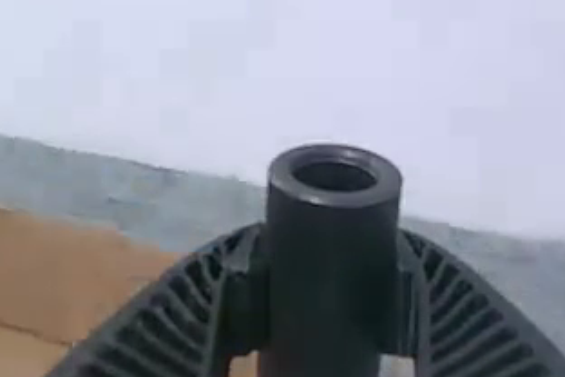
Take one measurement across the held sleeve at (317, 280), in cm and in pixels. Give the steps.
Real size ~ 1.8 cm
Edge pixels: (268, 277), (397, 287)
Apparent size = sqrt((397 - 268)**2 + (287 - 277)**2) = 129 px
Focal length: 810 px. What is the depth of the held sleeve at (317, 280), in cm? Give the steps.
Depth = focal length * real size / apparent size = 810 * 1.8 / 129 = 11.3 cm
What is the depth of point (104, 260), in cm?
25.7
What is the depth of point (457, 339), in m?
0.10
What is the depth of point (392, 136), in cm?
39.9
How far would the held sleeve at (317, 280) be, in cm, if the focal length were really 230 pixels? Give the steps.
Depth = focal length * real size / apparent size = 230 * 1.8 / 129 = 3.2 cm
